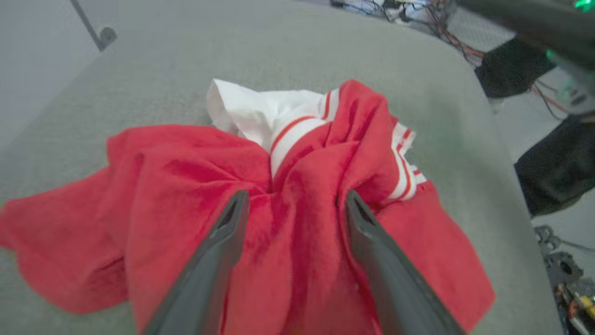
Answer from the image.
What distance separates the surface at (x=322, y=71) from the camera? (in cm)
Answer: 30.7 cm
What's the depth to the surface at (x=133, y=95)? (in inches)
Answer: 9.5 in
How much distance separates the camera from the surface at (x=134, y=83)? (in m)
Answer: 0.251 m
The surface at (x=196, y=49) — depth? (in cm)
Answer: 30.1 cm
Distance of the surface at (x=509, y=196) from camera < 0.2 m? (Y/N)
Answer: N
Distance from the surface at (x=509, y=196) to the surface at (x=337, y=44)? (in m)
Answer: 0.302 m
